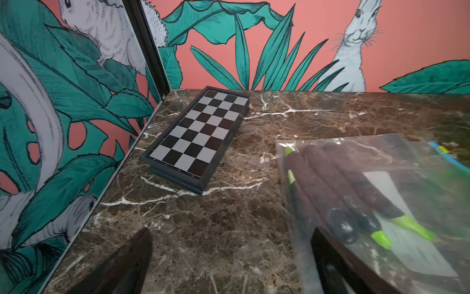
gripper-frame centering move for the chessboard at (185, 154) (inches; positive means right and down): -3.2, 2.5
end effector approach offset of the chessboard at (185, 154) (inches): 7.6
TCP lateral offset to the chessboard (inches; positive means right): -3.2
